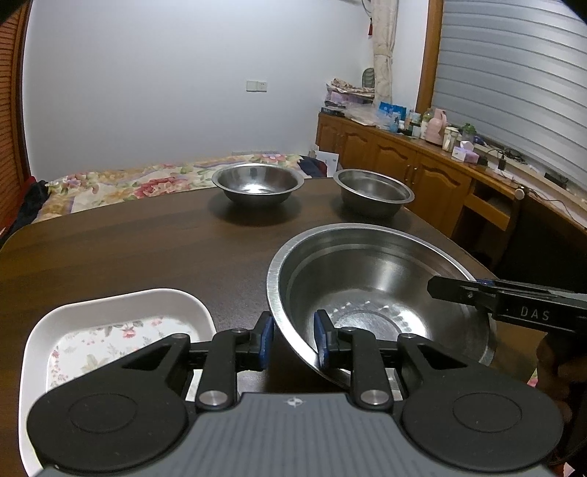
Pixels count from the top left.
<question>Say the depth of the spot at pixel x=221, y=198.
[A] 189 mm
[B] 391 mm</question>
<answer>[B] 391 mm</answer>
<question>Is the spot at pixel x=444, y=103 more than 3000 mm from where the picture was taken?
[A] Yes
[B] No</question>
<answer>[B] No</answer>
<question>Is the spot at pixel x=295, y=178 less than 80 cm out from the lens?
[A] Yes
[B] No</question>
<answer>[A] Yes</answer>
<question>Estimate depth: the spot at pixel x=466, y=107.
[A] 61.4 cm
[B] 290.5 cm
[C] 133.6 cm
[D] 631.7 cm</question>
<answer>[C] 133.6 cm</answer>
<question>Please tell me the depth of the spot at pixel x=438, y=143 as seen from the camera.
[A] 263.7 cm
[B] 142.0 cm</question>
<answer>[B] 142.0 cm</answer>
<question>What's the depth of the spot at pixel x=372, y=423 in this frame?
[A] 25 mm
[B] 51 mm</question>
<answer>[B] 51 mm</answer>
